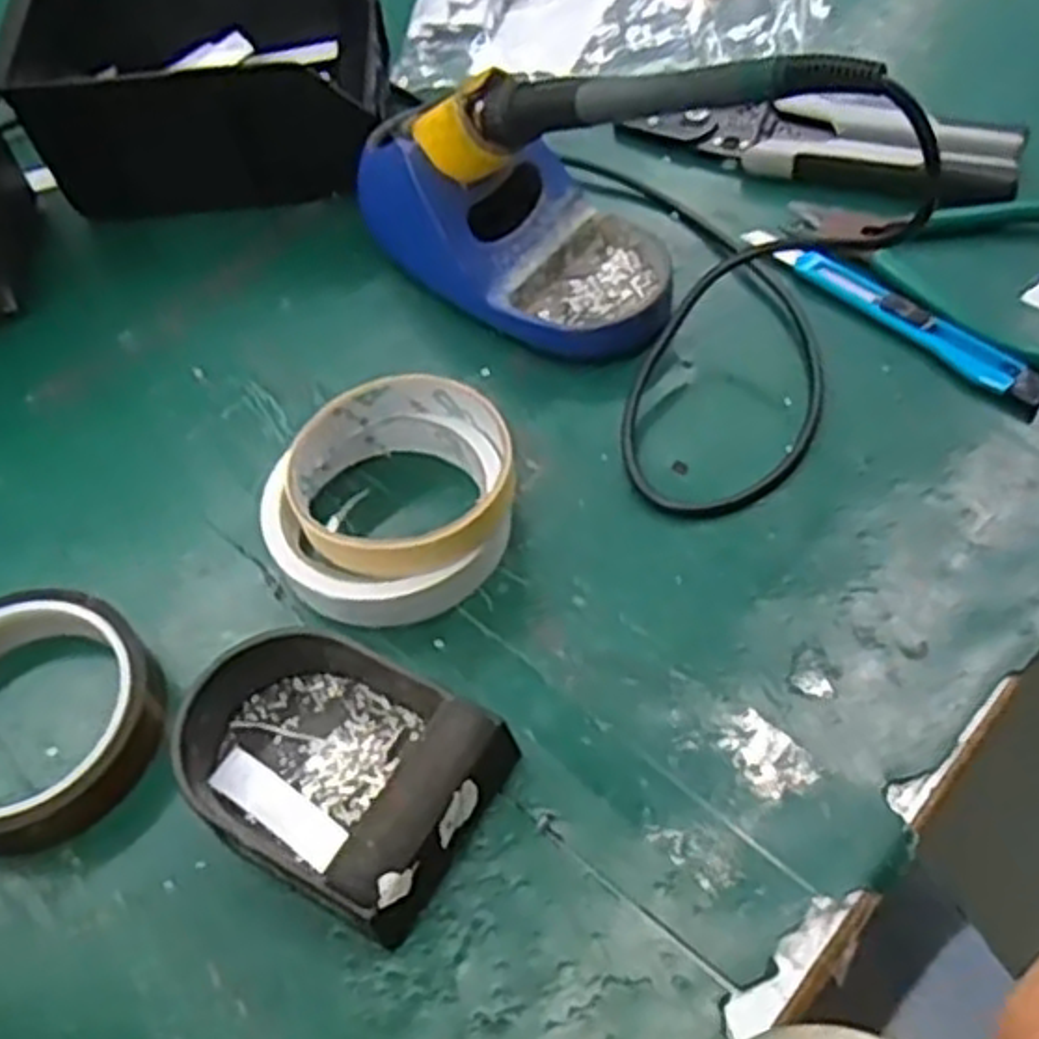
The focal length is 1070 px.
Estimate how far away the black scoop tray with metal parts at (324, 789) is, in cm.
35.4
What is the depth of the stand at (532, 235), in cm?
46.6
